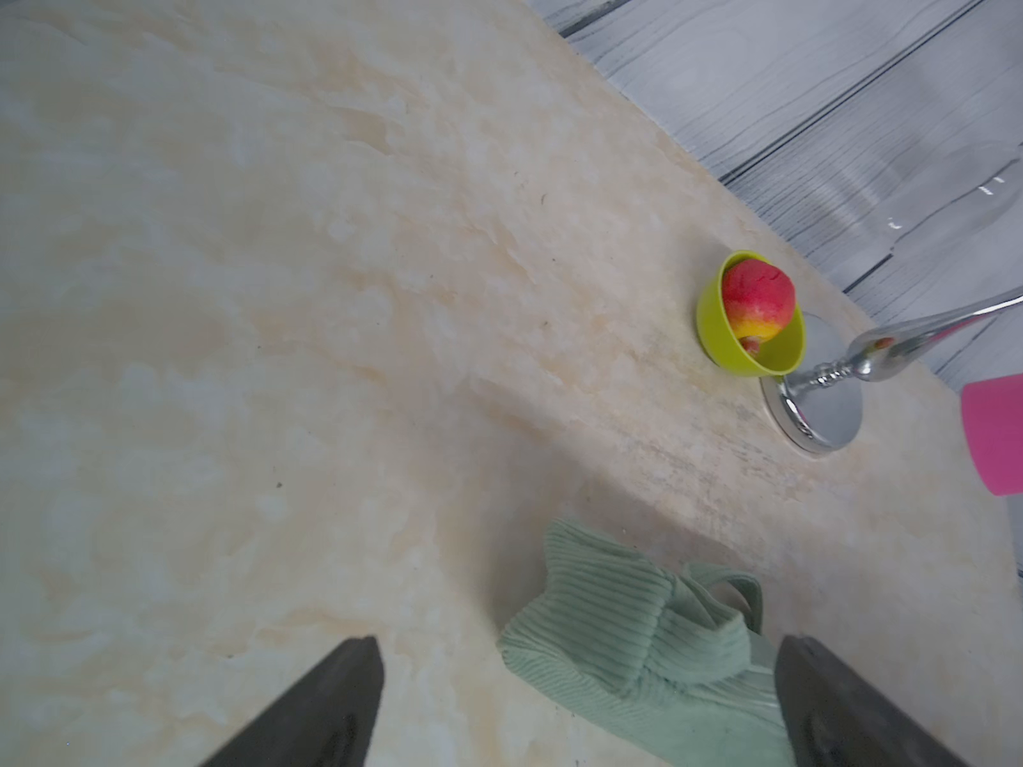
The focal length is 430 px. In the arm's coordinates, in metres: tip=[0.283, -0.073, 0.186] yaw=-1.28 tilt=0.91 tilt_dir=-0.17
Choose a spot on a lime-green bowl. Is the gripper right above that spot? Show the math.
Lime-green bowl: pixel (713, 327)
Going straight down, the gripper lands at: (410, 593)
Gap right in the image ≈ 0.227 m
Gap up in the image ≈ 0.194 m
Image right, in the arm's axes = (cos(yaw), sin(yaw)) = (cos(-1.28), sin(-1.28)) = (0.287, -0.958)
Image up, in the arm's axes = (-sin(yaw), cos(yaw)) = (0.958, 0.287)
Move = gap right · image right + gap up · image up = 0.227 · (0.287, -0.958) + 0.194 · (0.958, 0.287) = (0.251, -0.162) m
Goal = tip + move = (0.283, -0.073) + (0.251, -0.162) = (0.534, -0.235) m
Distance to move = √(0.251² + (-0.162)²) = 0.299 m
Lined up (within 0.02 m)? 0.299 ≥ 0.02, so no
